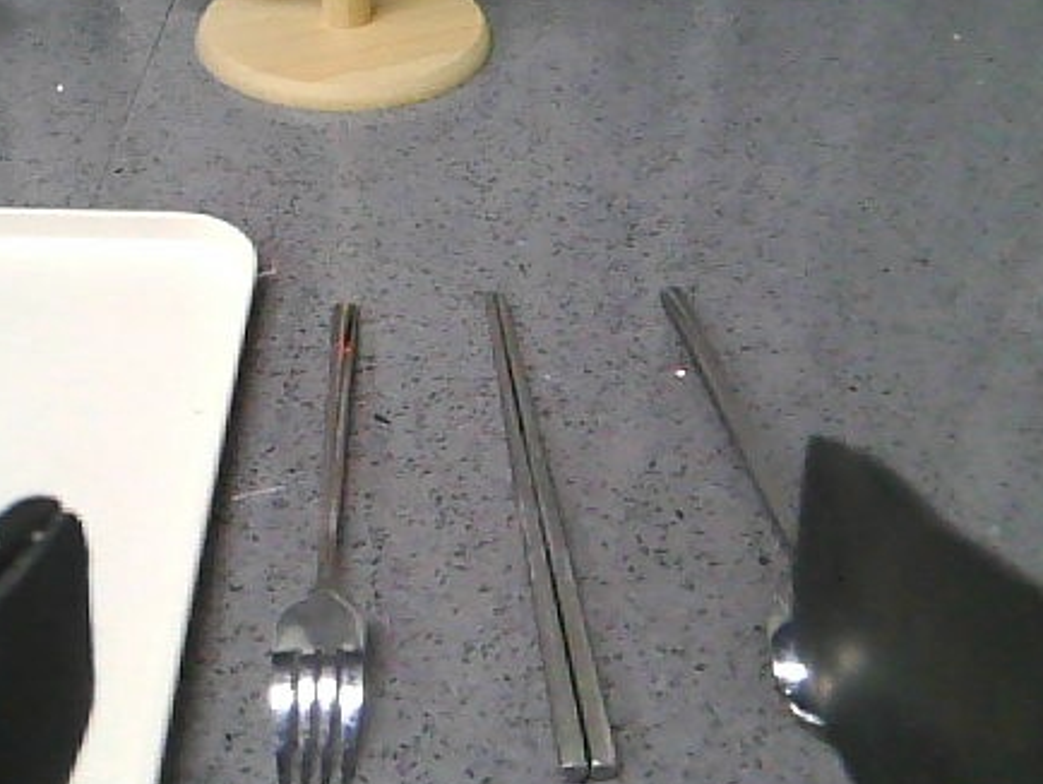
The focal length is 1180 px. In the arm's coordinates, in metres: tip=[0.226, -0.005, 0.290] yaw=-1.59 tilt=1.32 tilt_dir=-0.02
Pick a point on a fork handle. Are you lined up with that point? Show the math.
Fork handle: at (347, 313)
Going straight down, the gripper lands: below the image
Gap right in the image ≈ -0.037 m
Gap up in the image ≈ 0.262 m
Image right, in the arm's axes = (cos(yaw), sin(yaw)) = (cos(-1.59), sin(-1.59)) = (-0.019, -1.000)
Image up, in the arm's axes = (-sin(yaw), cos(yaw)) = (1.000, -0.019)
Move = gap right × image right + gap up × image up = -0.037 × (-0.019, -1.000) + 0.262 × (1.000, -0.019) = (0.263, 0.032) m
Goal = tip + move = (0.226, -0.005) + (0.263, 0.032) = (0.489, 0.027) m
Distance to move = √(0.263² + 0.032²) = 0.265 m
Lined up (within 0.02 m)? 0.265 ≥ 0.02, so no
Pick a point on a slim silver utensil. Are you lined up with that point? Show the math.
Slim silver utensil: at (320, 636)
Going straight down, the gripper lands: below the image
Gap right in the image ≈ -0.036 m
Gap up in the image ≈ 0.119 m
Image right, in the arm's axes = (cos(yaw), sin(yaw)) = (cos(-1.59), sin(-1.59)) = (-0.019, -1.000)
Image up, in the arm's axes = (-sin(yaw), cos(yaw)) = (1.000, -0.019)
Move = gap right × image right + gap up × image up = -0.036 × (-0.019, -1.000) + 0.119 × (1.000, -0.019) = (0.120, 0.034) m
Goal = tip + move = (0.226, -0.005) + (0.120, 0.034) = (0.346, 0.029) m
Distance to move = √(0.120² + 0.034²) = 0.125 m
Lined up (within 0.02 m)? 0.125 ≥ 0.02, so no
